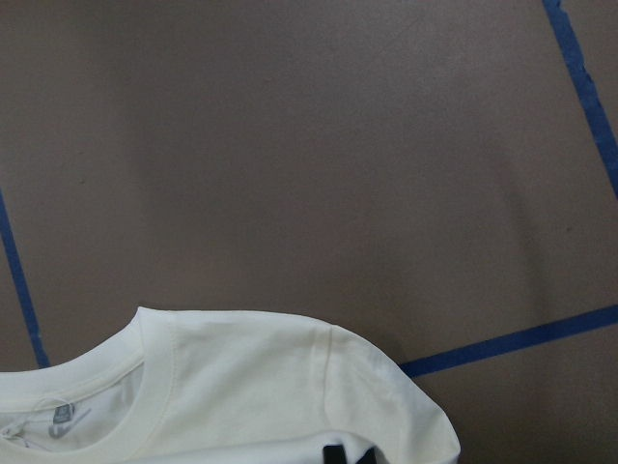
the depth at the spot at (215,43)? Use m. 0.303
Quick one: depth of the spot at (63,340)? Use m. 0.323
I want to know how far the spot at (334,447) is from the spot at (599,272). Use m. 0.175
What is the depth value of the spot at (503,411)? Use m. 0.260
depth of the spot at (334,447)
Use m. 0.213
